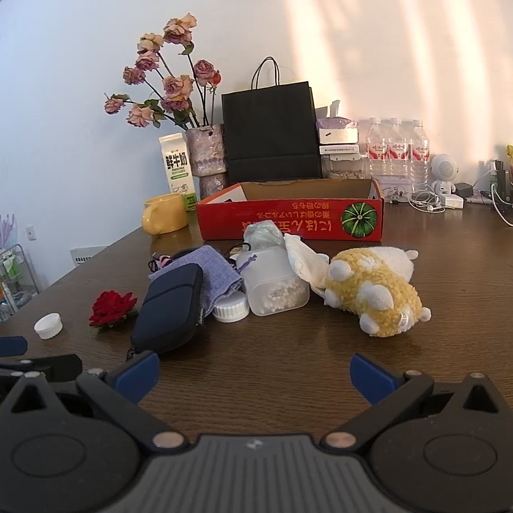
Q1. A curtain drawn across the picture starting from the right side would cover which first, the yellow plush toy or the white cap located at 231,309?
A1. the yellow plush toy

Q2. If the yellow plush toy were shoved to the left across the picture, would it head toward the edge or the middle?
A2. the middle

